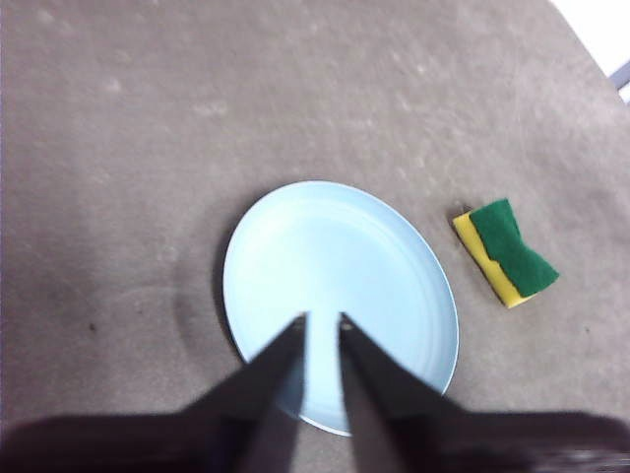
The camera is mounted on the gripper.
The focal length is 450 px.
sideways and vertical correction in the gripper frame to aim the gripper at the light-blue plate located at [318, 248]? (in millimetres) The gripper should go 3 mm left and 69 mm down.
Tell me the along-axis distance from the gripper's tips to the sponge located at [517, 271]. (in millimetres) Close to 278 mm.
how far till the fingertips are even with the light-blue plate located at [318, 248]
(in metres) About 0.233 m, forward only.
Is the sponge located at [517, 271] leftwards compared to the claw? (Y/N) N
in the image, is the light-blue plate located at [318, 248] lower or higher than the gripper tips In the image, the light-blue plate located at [318, 248] appears higher than the gripper tips.
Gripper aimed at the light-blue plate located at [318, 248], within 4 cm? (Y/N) N
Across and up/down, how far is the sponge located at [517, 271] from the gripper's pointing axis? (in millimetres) Aligning the claw with the sponge located at [517, 271] in the gripper's own frame takes 187 mm right and 110 mm down.
